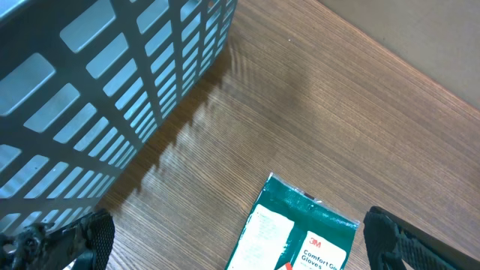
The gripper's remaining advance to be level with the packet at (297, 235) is fifteen centimetres.
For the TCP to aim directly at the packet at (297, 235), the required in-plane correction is seven centimetres to the right and seventeen centimetres down.
